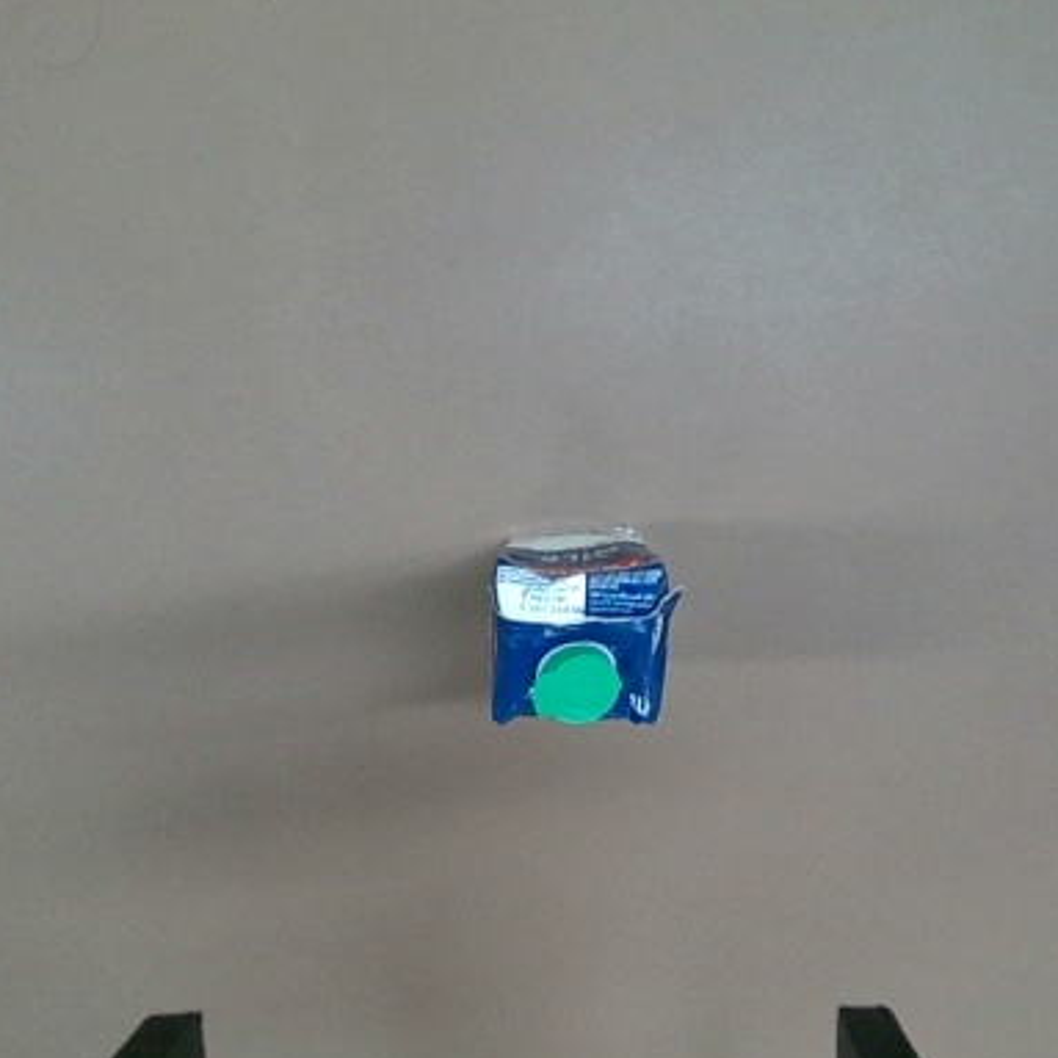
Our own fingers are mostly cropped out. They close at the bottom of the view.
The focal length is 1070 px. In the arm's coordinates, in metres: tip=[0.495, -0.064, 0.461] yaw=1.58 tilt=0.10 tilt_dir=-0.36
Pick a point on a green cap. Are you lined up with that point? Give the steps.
Green cap: at (575, 689)
Going straight down, the gripper lands at: (581, 652)
Error right in the image ≈ -0.003 m
Error up in the image ≈ -0.016 m
Image right, in the arm's axes = (cos(yaw), sin(yaw)) = (cos(1.58), sin(1.58)) = (-0.009, 1.000)
Image up, in the arm's axes = (-sin(yaw), cos(yaw)) = (-1.000, -0.009)
Move = error right × image right + error up × image up = -0.003 × (-0.009, 1.000) + (-0.016) × (-1.000, -0.009) = (0.016, -0.003) m
New position = tip + move = (0.495, -0.064) + (0.016, -0.003) = (0.511, -0.067) m
Length of the move = √(0.016² + (-0.003)²) = 0.016 m
Lined up (within 0.02 m)? 0.016 < 0.02, so yes
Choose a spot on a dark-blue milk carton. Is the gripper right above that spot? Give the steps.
Dark-blue milk carton: at (581, 598)
Going straight down, the gripper lands at: (581, 652)
Error right in the image ≈ 0.000 m
Error up in the image ≈ 0.020 m
Image right, in the arm's axes = (cos(yaw), sin(yaw)) = (cos(1.58), sin(1.58)) = (-0.009, 1.000)
Image up, in the arm's axes = (-sin(yaw), cos(yaw)) = (-1.000, -0.009)
Move = error right × image right + error up × image up = 0.000 × (-0.009, 1.000) + 0.020 × (-1.000, -0.009) = (-0.020, 0.000) m
New position = tip + move = (0.495, -0.064) + (-0.020, 0.000) = (0.475, -0.064) m
Length of the move = √((-0.020)² + 0.000²) = 0.02000 m
Lined up (within 0.02 m)? 0.02000 ≥ 0.02, so no
